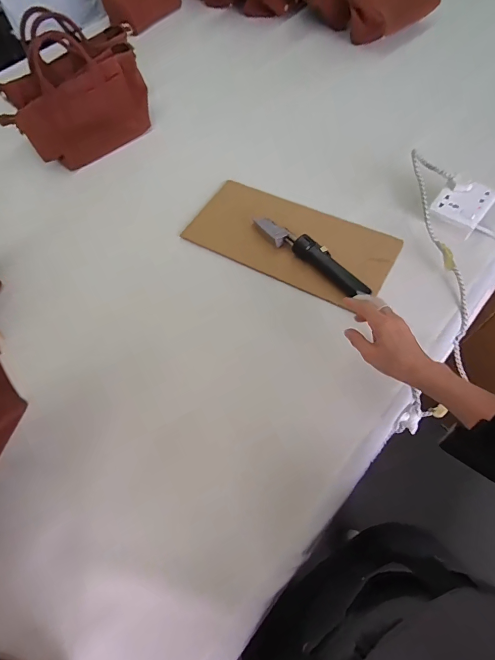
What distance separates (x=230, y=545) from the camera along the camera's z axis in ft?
1.497

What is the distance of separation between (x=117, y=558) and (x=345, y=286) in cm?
53.1

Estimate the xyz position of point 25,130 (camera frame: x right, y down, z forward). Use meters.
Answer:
(-0.515, -0.461, 0.818)

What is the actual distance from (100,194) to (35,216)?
0.175 metres

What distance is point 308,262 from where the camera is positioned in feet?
2.138

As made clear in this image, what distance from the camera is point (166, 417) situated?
50.2 cm

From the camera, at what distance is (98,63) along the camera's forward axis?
79.0 centimetres

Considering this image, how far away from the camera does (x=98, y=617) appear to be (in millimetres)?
409

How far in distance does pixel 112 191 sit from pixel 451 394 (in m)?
0.936

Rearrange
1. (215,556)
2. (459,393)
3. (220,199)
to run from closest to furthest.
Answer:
(459,393)
(215,556)
(220,199)

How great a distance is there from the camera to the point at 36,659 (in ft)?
1.301

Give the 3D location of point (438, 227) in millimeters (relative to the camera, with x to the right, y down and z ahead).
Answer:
(359, -191, 691)

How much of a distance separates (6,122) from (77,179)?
6.96 inches

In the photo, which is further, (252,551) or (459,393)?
(252,551)

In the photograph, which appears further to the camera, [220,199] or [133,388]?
[220,199]

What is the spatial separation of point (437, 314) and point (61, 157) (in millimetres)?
880

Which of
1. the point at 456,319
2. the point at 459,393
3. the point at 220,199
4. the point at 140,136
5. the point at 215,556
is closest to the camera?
the point at 459,393

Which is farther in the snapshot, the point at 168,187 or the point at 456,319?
the point at 168,187

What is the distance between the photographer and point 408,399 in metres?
0.546

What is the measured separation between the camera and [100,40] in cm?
84.0

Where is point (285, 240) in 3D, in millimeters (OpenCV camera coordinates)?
(71, -167, 677)

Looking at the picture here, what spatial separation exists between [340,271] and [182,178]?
2.004 ft

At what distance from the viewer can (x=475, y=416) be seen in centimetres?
37.6
